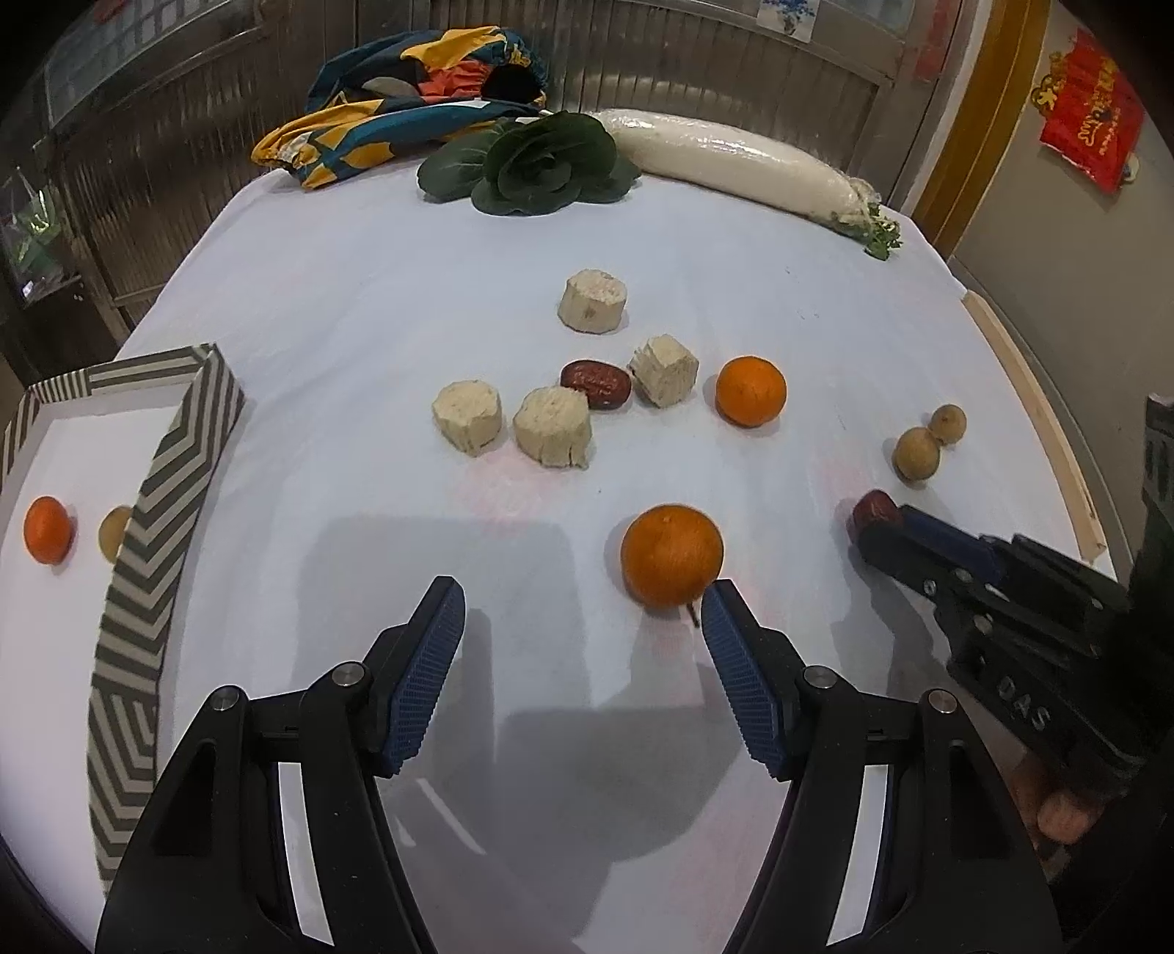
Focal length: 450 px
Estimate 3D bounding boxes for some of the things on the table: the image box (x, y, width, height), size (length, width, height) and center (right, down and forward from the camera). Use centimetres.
1. beige yam chunk: [514, 386, 77, 81]; [2.7, 2.7, 1.8]; [-1.3, -1.9, 17.0] cm
2. beige yam chunk: [432, 380, 71, 76]; [2.6, 2.4, 1.6]; [-4.5, -2.3, 16.9] cm
3. beige yam chunk: [629, 335, 70, 73]; [2.5, 2.0, 2.4]; [3.2, -4.4, 18.8] cm

